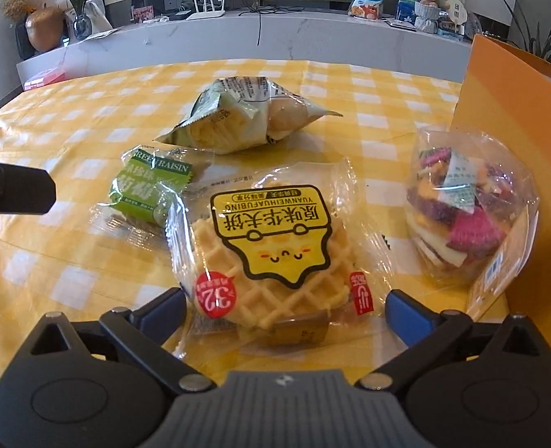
The range from the camera to the orange box at pixel 518,116 is 13.3 centimeters.
From the lens, the yellow checked tablecloth at pixel 86,272 is about 15.8 centimeters away.
Of the two, the waffle packet at pixel 279,247 and the pale green bun bag at pixel 246,116, the one nearest the camera is the waffle packet.
In camera coordinates, the green raisin packet at pixel 152,186 has a depth of 16.4 centimeters.
